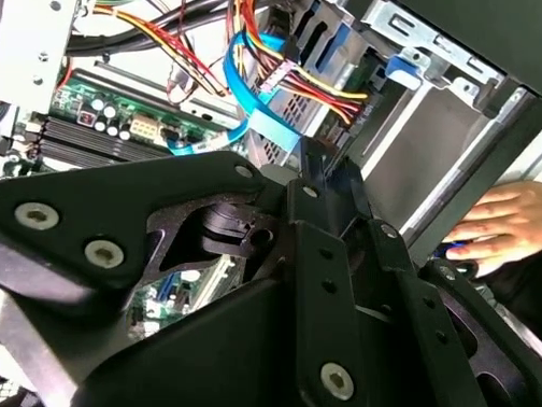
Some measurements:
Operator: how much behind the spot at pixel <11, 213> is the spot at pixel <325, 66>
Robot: 15.9 centimetres
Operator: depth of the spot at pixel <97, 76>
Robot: 32.3 centimetres
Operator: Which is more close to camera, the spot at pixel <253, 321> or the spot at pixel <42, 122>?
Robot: the spot at pixel <253, 321>
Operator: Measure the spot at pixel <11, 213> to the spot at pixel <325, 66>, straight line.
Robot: 19.0 centimetres
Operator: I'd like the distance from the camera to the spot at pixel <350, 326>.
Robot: 7.6 centimetres
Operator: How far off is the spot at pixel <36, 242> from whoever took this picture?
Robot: 6.7 centimetres
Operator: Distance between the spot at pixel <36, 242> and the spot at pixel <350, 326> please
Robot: 5.4 centimetres
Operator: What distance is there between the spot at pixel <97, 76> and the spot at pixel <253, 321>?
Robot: 29.9 centimetres
